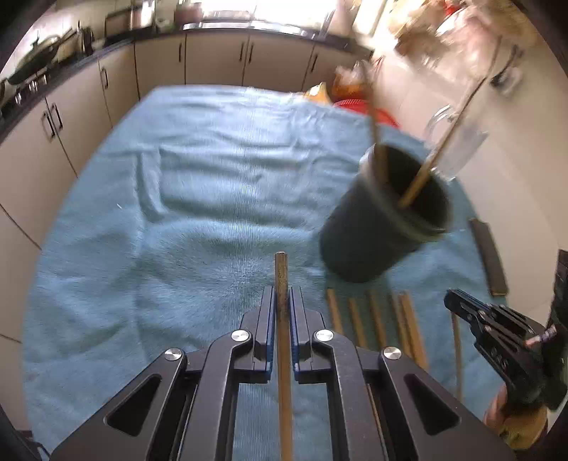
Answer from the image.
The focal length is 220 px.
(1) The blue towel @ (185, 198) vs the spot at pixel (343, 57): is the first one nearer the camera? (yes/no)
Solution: Yes.
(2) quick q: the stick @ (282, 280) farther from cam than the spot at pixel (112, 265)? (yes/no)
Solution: No.
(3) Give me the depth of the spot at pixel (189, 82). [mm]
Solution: Around 1018 mm.
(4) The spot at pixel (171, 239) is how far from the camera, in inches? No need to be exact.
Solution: Around 7 in.
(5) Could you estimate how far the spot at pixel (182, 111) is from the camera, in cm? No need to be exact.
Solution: Around 28 cm.
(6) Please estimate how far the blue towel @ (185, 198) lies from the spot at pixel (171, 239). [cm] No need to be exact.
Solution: Around 5 cm.
